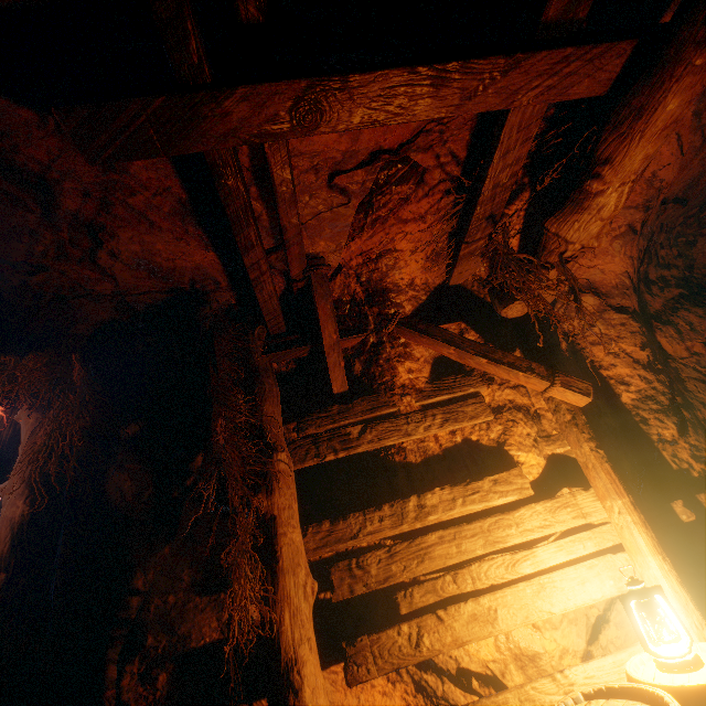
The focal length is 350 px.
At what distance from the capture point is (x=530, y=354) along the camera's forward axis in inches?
133

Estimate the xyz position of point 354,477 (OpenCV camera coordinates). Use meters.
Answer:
(0.02, 1.18, 3.35)

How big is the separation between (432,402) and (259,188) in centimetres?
238

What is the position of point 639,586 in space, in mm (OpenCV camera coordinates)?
(1780, 1451, 2195)

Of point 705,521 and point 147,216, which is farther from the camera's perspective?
point 705,521

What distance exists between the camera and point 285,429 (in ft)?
11.6

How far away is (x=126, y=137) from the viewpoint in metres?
1.73

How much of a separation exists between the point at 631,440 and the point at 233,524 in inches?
147

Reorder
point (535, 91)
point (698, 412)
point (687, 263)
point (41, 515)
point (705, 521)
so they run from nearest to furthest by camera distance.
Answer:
1. point (535, 91)
2. point (41, 515)
3. point (705, 521)
4. point (698, 412)
5. point (687, 263)

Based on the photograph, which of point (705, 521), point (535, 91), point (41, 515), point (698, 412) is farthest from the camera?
point (698, 412)

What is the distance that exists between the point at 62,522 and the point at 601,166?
15.8 ft

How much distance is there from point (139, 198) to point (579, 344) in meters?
4.30

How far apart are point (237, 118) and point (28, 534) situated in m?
3.29

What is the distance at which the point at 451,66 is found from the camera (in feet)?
5.98

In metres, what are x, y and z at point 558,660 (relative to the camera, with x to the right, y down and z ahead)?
(1.66, 2.47, 2.84)

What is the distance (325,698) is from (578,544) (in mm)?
2157

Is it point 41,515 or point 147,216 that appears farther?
point 41,515

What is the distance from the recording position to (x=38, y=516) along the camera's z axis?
2.73m

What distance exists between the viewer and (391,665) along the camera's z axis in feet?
8.00

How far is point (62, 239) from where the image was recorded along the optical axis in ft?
8.04

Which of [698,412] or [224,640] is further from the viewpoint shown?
[698,412]

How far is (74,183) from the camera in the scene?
7.25 feet

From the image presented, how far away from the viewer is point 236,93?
1.69 meters
